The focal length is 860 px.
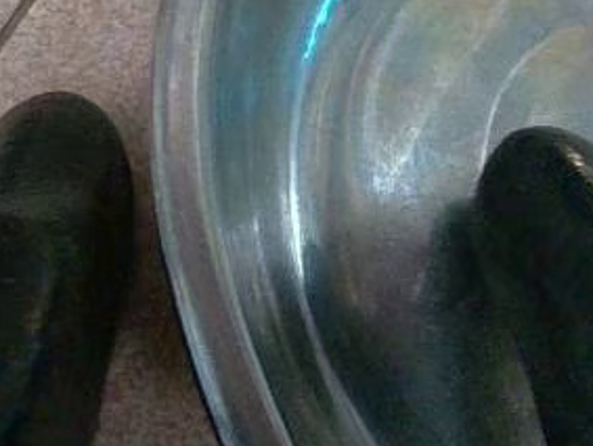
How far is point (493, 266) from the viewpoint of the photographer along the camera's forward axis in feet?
0.322

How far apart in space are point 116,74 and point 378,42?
0.038 metres

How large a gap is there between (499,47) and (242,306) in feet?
0.244

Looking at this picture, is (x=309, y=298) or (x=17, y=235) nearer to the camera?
(x=17, y=235)

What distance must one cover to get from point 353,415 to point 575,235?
0.114 ft

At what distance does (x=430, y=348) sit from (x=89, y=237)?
4.7 cm

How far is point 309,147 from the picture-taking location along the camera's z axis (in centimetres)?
11.1

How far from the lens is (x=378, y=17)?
0.404 feet

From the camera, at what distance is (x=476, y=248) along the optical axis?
10.6 cm

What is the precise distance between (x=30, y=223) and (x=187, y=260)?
1.5 cm

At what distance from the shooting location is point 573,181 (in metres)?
0.087

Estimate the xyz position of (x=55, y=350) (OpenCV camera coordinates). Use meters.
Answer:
(-0.019, 0.010, 0.066)

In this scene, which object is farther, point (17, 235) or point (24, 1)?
point (24, 1)

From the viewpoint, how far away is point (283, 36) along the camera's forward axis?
110 mm

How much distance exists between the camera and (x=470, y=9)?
0.130m

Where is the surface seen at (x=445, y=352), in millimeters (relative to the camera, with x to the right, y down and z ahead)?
(18, 16, 106)

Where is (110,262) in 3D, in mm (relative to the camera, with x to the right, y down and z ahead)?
(-20, 4, 90)

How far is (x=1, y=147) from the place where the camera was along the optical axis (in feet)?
0.307

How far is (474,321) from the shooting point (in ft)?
0.355

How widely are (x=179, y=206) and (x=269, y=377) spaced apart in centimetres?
1.7
